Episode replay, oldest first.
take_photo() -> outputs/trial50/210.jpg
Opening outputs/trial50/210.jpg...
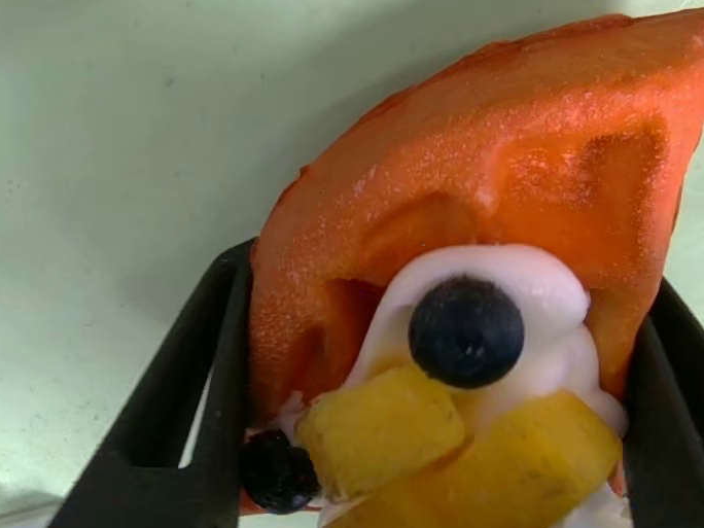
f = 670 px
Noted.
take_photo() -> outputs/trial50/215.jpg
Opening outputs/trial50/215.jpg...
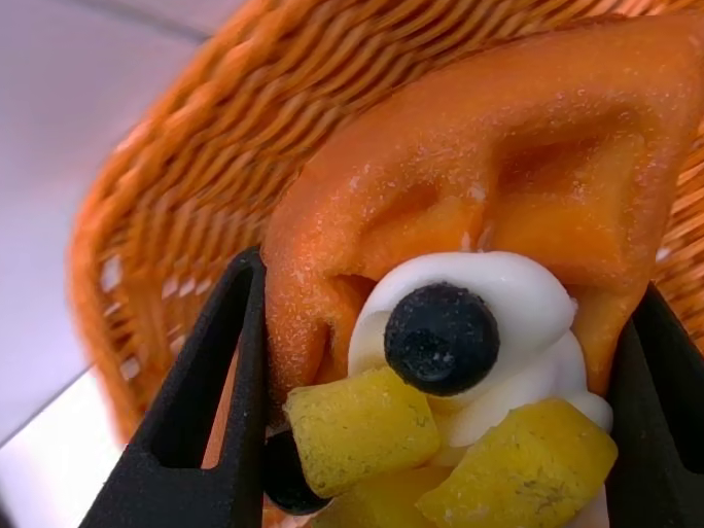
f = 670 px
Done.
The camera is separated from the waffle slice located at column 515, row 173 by 9.4 cm.
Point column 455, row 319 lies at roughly 8.1 cm from the camera.
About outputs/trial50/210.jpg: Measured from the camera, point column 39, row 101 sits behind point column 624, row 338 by 3.0 cm.
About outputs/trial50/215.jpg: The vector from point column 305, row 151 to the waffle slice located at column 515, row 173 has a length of 10.9 cm.
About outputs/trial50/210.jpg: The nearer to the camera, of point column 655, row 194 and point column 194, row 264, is point column 655, row 194.
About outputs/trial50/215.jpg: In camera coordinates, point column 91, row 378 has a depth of 33.4 cm.
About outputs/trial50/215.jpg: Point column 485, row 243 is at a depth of 9.3 cm.
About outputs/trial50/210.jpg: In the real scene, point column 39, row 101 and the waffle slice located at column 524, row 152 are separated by 8.8 cm, point to point.
